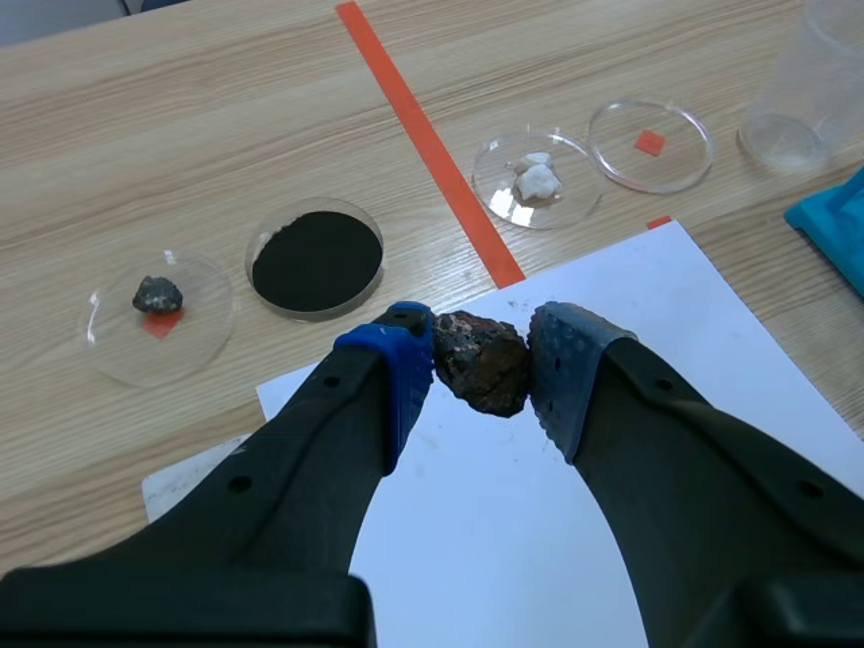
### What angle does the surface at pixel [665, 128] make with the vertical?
90°.

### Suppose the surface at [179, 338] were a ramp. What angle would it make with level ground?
0°.

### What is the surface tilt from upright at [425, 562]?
89°.

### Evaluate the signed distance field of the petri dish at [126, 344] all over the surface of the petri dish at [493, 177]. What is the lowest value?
174 mm.

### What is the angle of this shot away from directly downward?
28°.

